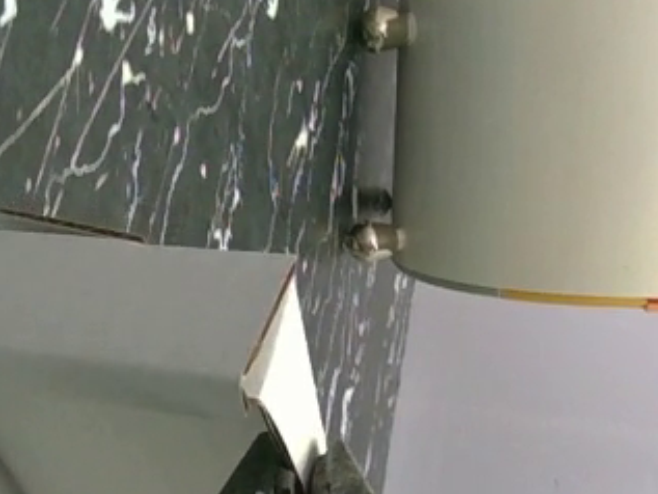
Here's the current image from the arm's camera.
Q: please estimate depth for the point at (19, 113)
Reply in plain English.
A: From the viewpoint of this photo, the point at (19, 113) is 0.199 m away.
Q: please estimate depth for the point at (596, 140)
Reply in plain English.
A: From the viewpoint of this photo, the point at (596, 140) is 0.480 m away.
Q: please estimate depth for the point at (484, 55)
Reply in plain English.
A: From the viewpoint of this photo, the point at (484, 55) is 0.498 m away.
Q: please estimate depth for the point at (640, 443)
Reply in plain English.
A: From the viewpoint of this photo, the point at (640, 443) is 0.814 m away.
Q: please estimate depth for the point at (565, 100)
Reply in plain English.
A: From the viewpoint of this photo, the point at (565, 100) is 0.481 m away.
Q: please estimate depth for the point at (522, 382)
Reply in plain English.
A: From the viewpoint of this photo, the point at (522, 382) is 0.861 m away.
